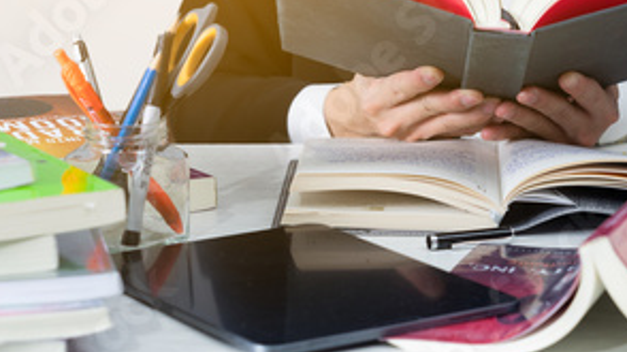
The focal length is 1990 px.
### For my depth test, please say which of the black tablet seen at <299, 291> and the gray book cover seen at <487, 52> is the farther object.
the gray book cover

### How far into the scene is the colorful book cover seen at <43, 129>, counting from the camera? Roughly is fine.
1.4 metres

### Tell me the distance between the colorful book cover seen at <43, 129> and the gray book cover seen at <487, 52>. Roughly is fine.
0.3 metres

